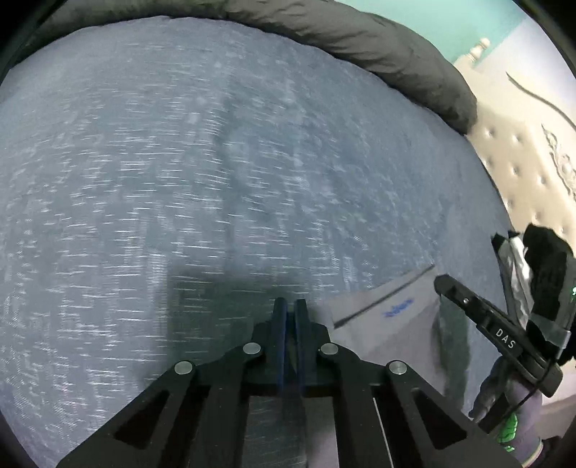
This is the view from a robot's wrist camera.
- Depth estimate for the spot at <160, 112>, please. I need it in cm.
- 15.9 centimeters.
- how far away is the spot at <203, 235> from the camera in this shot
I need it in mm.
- The camera is 139 millimeters from the spot at <203, 235>.
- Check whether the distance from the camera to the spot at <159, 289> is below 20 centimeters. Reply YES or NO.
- YES.
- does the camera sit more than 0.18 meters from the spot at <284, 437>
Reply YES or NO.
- NO.
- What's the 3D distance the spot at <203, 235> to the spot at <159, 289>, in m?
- approx 0.046 meters
